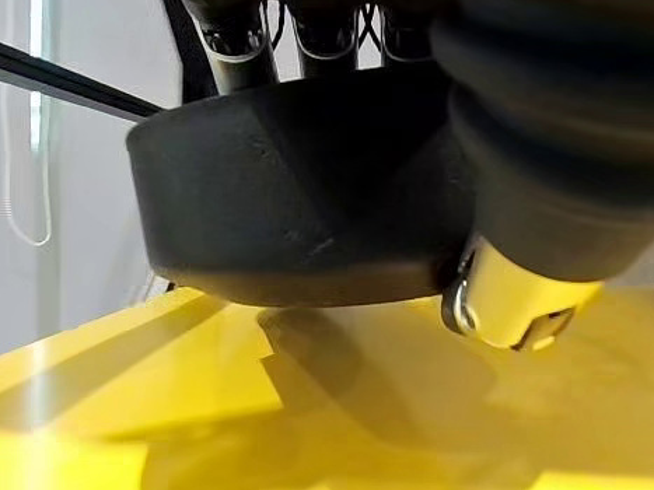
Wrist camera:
Operator: What depth would a depth sensor at the camera report for point (156,245)? (in centimeters)
Robot: 12.0 centimetres
Operator: What's the z-distance of point (245,70) from the camera? (in centimeters)
Robot: 13.4 centimetres
Operator: Where along the depth axis is point (448,399), counting from the camera? (in centimeters)
Robot: 13.4 centimetres
Operator: From where this photo was taken, how far away is point (500,203)? (in centimeters)
Robot: 7.1 centimetres
Operator: Q: distance between point (60,356) and point (283,182)? (in centimeters)
Robot: 12.5 centimetres
Operator: Is point (283,182) further back in the scene than point (363,328)?
Robot: nope
Operator: How far does the camera sit from point (60,356)? (in centimeters)
Robot: 17.1 centimetres
